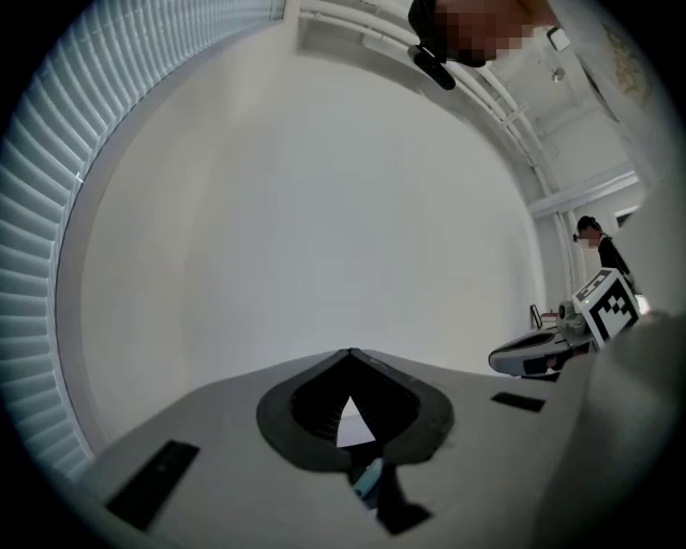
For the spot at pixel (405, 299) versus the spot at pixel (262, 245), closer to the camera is the spot at pixel (262, 245).
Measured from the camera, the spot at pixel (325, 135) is 480 millimeters away.
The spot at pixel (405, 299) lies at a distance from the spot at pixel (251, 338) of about 440 millimeters.
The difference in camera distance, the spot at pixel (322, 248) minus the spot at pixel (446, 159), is -267 millimeters.
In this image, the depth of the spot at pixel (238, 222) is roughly 366 millimeters.
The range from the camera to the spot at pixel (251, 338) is 340 millimeters.
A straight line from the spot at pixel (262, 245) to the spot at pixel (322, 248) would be 155 millimeters long.
